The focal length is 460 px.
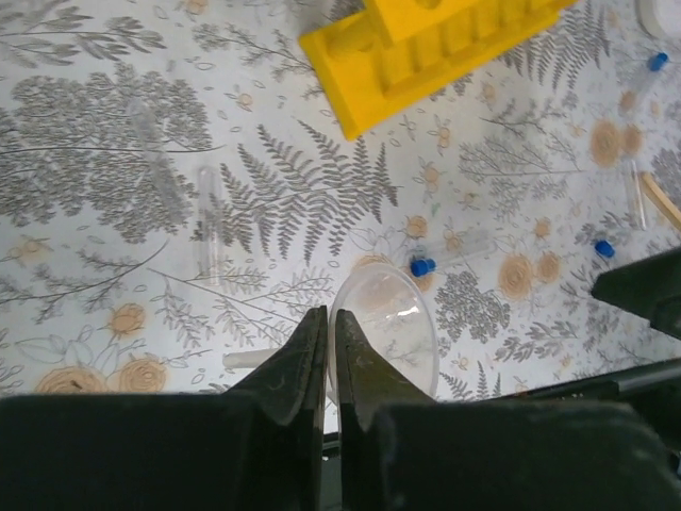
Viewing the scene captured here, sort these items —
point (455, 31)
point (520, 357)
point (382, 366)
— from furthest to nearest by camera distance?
point (520, 357), point (455, 31), point (382, 366)

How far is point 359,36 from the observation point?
0.286 metres

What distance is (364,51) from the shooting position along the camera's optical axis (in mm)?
323

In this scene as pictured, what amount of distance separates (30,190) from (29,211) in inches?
0.48

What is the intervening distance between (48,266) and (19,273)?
15mm

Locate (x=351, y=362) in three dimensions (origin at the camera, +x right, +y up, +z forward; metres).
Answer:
(0.002, -0.022, 0.095)

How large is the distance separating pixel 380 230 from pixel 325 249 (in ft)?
0.158

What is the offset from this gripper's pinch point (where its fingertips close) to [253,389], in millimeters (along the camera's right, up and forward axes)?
(-12, -3, -69)

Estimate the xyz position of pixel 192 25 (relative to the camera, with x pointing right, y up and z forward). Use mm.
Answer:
(-94, 145, 288)

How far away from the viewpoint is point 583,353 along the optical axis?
0.457m

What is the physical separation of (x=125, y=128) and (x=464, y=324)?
29.6 centimetres

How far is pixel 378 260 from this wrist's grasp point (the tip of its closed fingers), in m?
0.207

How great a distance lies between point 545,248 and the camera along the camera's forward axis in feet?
1.399

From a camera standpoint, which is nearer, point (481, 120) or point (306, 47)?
point (306, 47)

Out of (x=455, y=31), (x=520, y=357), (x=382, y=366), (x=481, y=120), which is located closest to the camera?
(x=382, y=366)

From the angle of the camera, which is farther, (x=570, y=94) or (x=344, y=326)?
(x=570, y=94)

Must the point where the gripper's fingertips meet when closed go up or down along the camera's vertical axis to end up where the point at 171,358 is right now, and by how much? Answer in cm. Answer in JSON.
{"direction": "down", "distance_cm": 4.6}

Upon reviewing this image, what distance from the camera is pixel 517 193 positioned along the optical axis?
0.408 m

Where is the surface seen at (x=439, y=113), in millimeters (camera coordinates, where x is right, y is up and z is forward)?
(80, 114, 369)

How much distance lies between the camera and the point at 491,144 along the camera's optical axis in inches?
15.48

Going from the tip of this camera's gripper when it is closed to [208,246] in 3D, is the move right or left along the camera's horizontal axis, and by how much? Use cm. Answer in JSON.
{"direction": "left", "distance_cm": 8.3}

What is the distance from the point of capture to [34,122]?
25.5cm

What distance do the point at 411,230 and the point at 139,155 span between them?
0.664ft

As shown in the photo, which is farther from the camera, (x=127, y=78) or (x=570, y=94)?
(x=570, y=94)

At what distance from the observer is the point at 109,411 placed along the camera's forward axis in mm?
33

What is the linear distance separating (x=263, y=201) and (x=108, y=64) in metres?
0.123

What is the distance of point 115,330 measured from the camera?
278 mm
